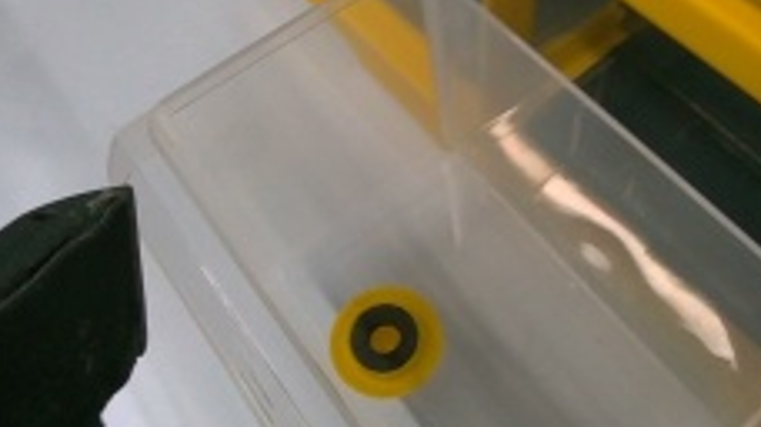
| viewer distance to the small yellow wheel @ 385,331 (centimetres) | 19 |
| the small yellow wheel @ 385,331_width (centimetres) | 3 |
